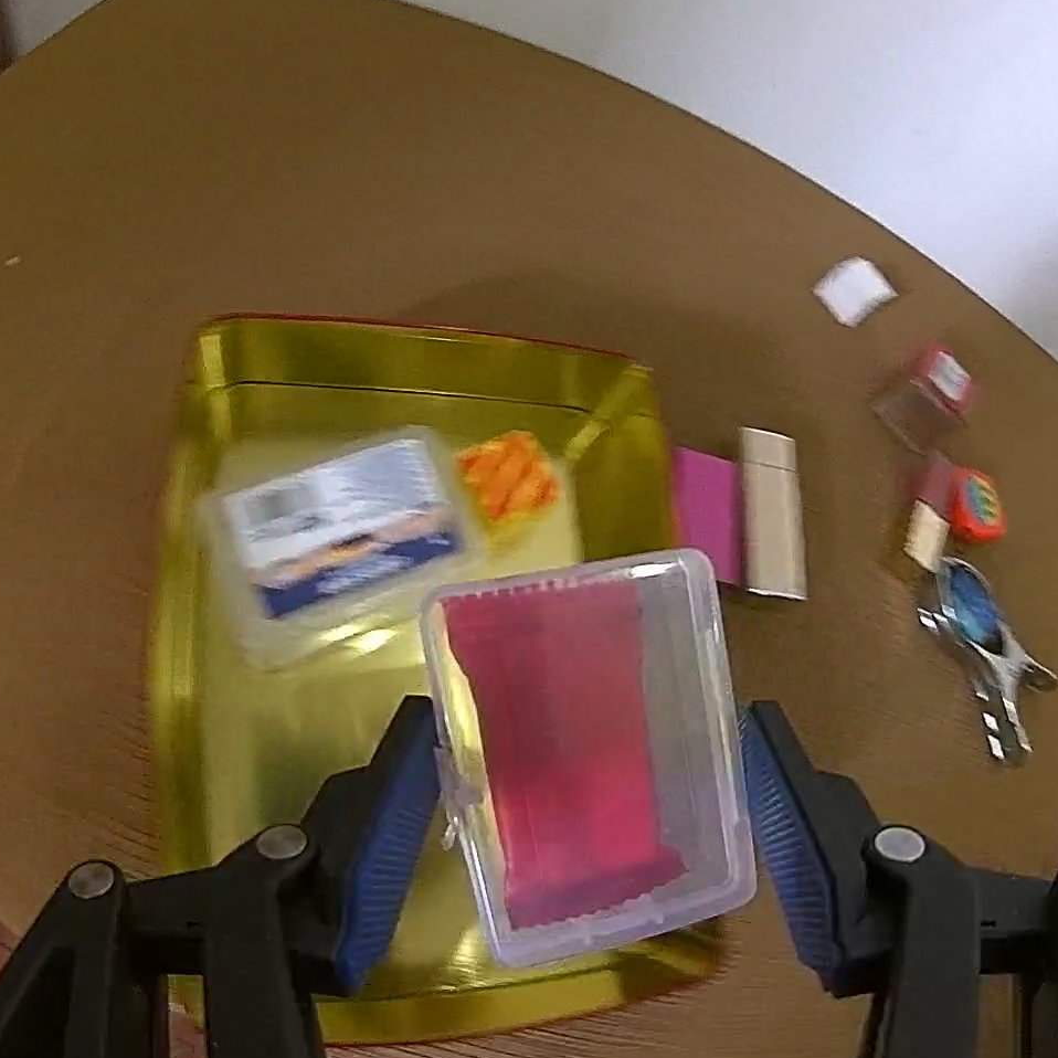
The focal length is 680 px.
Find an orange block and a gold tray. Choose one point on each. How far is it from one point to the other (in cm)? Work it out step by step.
Orange block: pixel (508, 479), depth: about 26.9 cm
Gold tray: pixel (193, 651), depth: about 22.5 cm
Difference across the image: about 13.6 cm
Depth difference = 26.9 - 22.5 = 4.4 cm
Distance = sqrt(difference across the image^2 + depth difference^2) = sqrt(13.6^2 + 4.4^2) = 14.3 cm
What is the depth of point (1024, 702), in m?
0.363
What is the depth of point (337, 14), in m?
0.383
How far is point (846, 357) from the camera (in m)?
0.408
